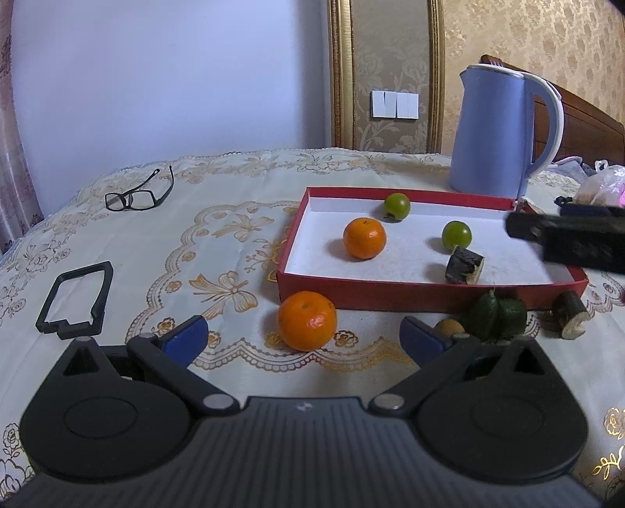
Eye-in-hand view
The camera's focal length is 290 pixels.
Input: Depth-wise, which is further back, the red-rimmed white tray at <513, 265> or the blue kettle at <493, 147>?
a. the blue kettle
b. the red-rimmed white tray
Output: a
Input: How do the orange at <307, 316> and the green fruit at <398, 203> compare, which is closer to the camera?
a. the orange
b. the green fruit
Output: a
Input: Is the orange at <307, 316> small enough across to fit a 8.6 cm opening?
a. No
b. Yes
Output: b
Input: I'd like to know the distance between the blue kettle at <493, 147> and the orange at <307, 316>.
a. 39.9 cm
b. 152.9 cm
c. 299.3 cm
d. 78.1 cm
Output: a
